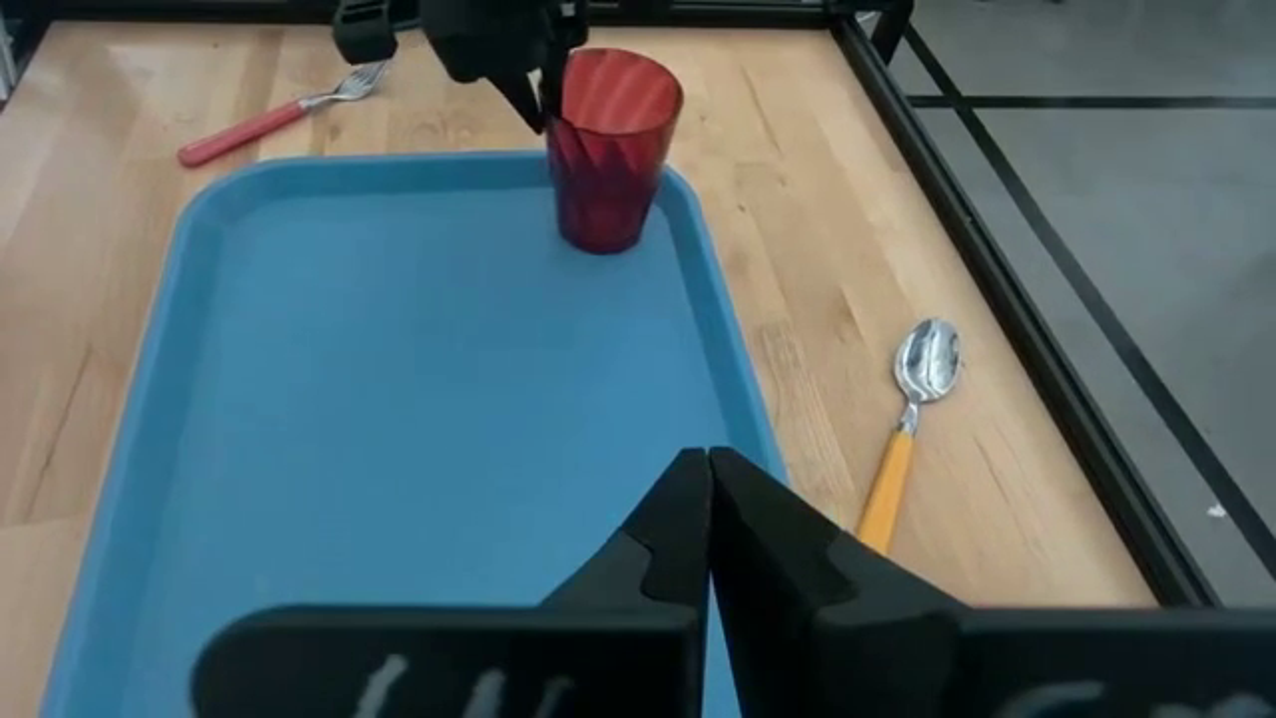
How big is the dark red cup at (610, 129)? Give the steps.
Physical size ≈ 12.8 cm
Edges: (575, 246), (633, 53)
Size in pixels = √((633 - 575)² + (246 - 53)²) = 202 px
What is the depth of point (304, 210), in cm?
44.9
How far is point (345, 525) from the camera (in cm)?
33.4
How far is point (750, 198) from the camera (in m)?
0.51
